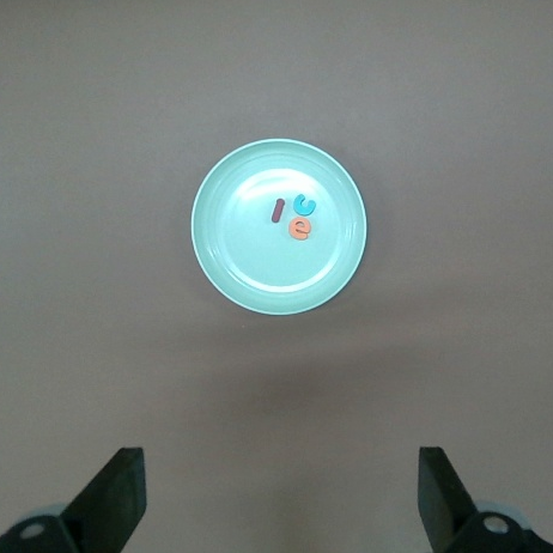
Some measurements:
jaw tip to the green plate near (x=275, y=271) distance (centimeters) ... 39.1
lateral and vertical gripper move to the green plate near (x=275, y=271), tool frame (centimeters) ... 3.3 to the left and 4.1 up
